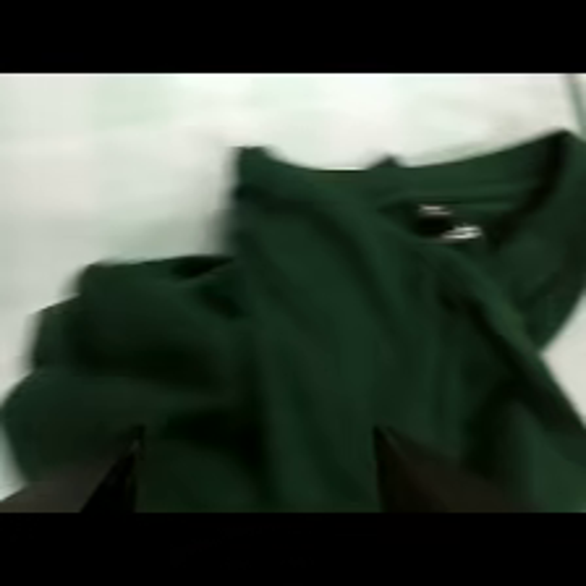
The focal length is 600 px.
Prompt: So how far away from us is pixel (516, 163) in this picture (metres)?
Response: 0.348

Prompt: Pixel (98, 147) — depth (metres)?
Response: 0.325

Prompt: What's the depth of pixel (464, 349) in this frame (metres)?
Response: 0.321

Prompt: distance from camera to pixel (139, 226) (metres)?
Response: 0.318

Prompt: From pixel (516, 163), how far is pixel (367, 307) (metres)?
Response: 0.129

Prompt: Estimate the distance from the camera to pixel (48, 103). Measure in metres.
Response: 0.327

